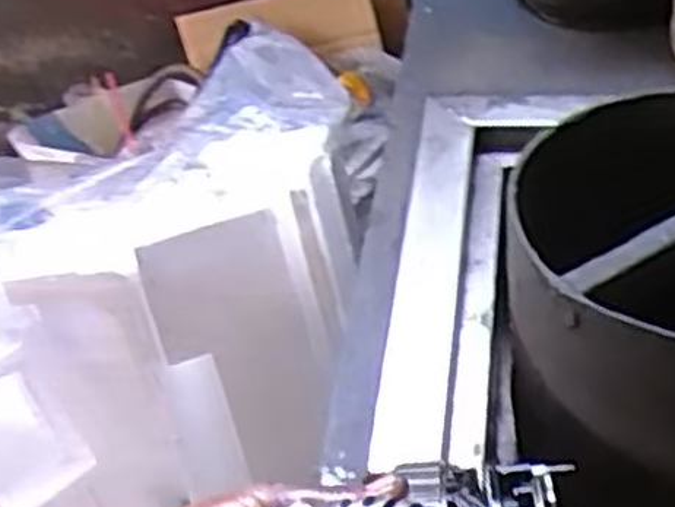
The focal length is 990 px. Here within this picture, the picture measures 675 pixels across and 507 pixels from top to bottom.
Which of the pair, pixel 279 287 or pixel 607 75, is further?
pixel 279 287

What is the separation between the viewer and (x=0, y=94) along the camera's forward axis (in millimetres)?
1839

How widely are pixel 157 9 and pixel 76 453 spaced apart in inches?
31.82

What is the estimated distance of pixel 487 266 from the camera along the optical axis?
85.6 centimetres

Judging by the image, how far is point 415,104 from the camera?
99.2 cm

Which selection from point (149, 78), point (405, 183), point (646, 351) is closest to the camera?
point (646, 351)

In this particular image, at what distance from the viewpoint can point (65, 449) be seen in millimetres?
1214

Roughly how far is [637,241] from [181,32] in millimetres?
1150

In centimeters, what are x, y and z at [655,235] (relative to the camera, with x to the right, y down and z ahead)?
(22.6, -1.3, 69.1)

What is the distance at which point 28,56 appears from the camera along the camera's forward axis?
1.794 m

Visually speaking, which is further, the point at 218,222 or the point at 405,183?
the point at 218,222

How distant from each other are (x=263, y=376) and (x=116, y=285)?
0.628 feet

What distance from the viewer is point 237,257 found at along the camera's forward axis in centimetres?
112.4

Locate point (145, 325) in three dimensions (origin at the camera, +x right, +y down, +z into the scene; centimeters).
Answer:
(-20.8, 7.9, 110.8)

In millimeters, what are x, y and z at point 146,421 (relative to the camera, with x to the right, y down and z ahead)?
(-219, 195, 1170)

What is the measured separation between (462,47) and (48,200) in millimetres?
519

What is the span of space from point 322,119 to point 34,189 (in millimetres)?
372

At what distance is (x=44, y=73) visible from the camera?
1.828 metres

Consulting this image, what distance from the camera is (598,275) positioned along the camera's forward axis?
0.681 meters

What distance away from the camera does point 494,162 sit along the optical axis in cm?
93.8

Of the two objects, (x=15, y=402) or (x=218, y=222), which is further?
(x=15, y=402)

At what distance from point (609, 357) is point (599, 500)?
181 mm

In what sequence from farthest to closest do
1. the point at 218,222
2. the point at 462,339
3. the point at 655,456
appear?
the point at 218,222 > the point at 462,339 > the point at 655,456
